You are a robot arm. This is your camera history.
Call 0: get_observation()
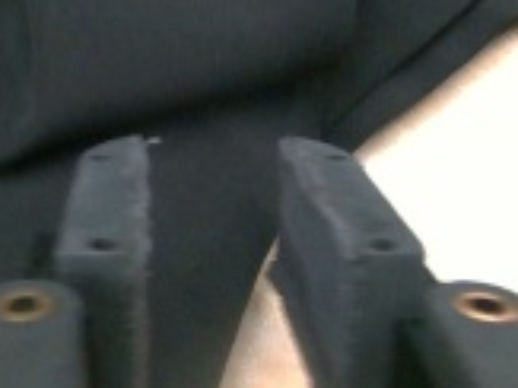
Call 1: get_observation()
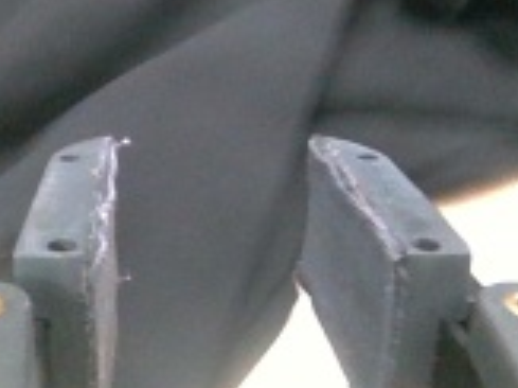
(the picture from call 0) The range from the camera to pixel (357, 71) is 0.194 meters.
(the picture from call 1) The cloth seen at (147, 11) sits 0.233 meters from the camera.
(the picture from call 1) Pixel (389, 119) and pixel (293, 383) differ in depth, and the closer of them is pixel (293, 383).
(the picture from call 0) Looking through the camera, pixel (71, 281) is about 0.075 meters away.
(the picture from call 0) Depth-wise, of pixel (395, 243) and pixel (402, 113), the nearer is pixel (395, 243).
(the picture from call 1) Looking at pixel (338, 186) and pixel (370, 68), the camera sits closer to pixel (338, 186).
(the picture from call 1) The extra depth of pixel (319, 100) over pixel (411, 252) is 0.147 meters.
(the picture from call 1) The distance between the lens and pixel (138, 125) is 0.212 meters.
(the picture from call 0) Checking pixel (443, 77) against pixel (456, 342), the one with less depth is pixel (456, 342).
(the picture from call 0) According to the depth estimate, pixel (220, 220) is 0.170 meters from the camera.
